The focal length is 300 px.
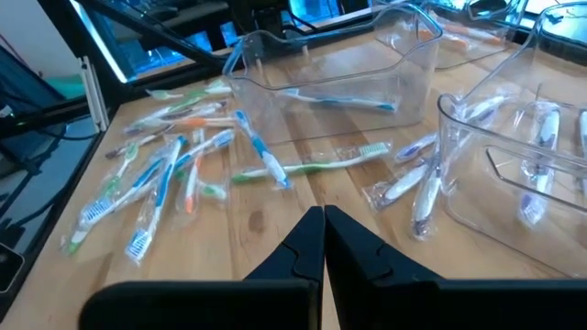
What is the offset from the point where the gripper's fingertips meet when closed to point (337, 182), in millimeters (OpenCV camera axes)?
(30, 1, 209)

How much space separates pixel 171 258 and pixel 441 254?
0.793ft

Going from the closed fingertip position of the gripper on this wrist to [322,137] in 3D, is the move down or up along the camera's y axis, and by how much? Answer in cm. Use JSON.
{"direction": "up", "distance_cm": 5.5}

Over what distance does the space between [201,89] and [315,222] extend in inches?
22.03

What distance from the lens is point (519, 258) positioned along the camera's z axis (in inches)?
8.58

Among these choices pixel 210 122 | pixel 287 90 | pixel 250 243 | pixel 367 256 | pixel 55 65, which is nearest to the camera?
pixel 367 256

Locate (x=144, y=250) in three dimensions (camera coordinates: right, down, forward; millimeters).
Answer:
(-156, 86, 296)

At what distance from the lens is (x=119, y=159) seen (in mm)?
442

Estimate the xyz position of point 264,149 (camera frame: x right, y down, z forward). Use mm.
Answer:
(-43, -18, 363)

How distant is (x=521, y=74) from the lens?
41.1 cm

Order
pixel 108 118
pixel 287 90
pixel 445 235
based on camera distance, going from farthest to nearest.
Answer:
pixel 108 118
pixel 287 90
pixel 445 235

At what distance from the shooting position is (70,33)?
1.745ft

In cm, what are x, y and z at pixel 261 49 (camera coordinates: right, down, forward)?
(-7.8, -23.8, 61.0)

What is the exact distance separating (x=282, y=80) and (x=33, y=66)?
3510mm

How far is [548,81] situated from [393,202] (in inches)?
11.74

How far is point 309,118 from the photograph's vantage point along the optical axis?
1.399 ft

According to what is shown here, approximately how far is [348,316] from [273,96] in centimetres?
31.0

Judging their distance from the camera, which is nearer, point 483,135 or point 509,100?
point 483,135

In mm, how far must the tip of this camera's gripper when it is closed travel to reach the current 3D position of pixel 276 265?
49

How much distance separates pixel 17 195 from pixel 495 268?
275.1 centimetres

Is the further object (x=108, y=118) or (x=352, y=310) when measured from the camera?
(x=108, y=118)

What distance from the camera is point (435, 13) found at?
63.5 cm

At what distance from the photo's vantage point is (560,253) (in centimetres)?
21.5

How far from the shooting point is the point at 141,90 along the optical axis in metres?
0.62

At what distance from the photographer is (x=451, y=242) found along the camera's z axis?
0.785 feet

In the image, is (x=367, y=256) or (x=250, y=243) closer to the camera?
(x=367, y=256)

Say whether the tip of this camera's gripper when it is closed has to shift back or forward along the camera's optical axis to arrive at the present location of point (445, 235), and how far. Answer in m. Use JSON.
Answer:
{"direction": "forward", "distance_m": 0.136}
